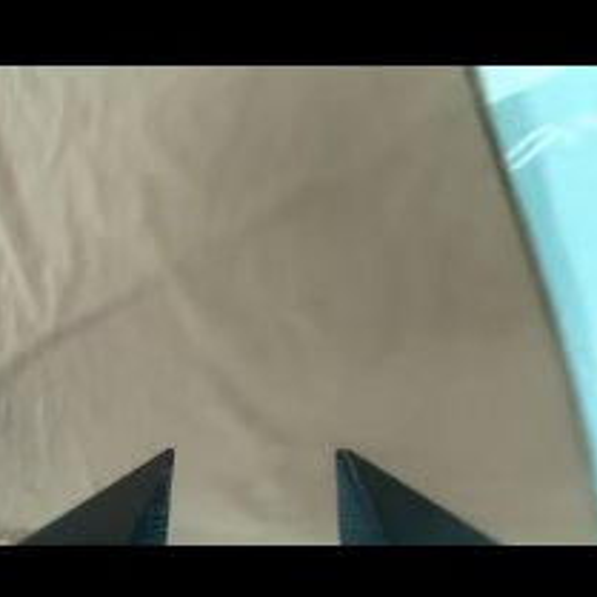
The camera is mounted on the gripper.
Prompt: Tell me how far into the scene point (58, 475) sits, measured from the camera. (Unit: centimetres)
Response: That's 42.8 cm.

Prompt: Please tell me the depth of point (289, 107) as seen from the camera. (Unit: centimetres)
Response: Point (289, 107) sits about 28.7 cm away.

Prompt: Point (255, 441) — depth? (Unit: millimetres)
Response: The camera is 316 mm from point (255, 441).

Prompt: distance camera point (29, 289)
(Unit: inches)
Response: Looks like 17.3 in.

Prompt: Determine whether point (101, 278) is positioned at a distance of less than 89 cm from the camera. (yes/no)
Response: yes

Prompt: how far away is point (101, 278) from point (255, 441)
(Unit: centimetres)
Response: About 14.6 cm, straight-line.

